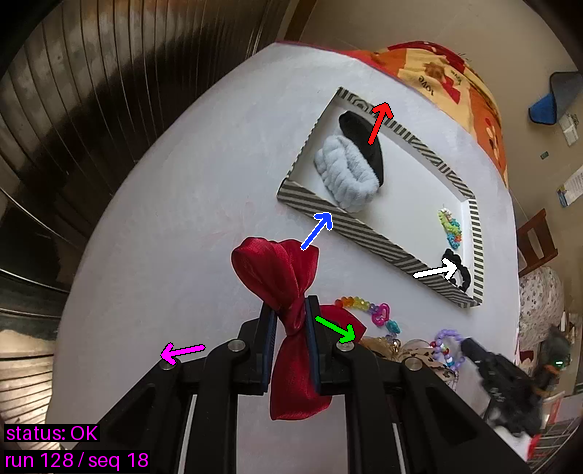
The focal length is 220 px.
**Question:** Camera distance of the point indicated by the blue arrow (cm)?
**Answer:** 20.7

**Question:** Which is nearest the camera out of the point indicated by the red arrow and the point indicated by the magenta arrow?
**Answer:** point indicated by the magenta arrow

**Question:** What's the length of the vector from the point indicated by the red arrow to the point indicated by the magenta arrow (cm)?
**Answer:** 47.5

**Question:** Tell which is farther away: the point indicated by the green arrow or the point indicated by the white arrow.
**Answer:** point indicated by the white arrow

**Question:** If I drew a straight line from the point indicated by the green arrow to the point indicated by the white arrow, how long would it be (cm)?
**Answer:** 26.5

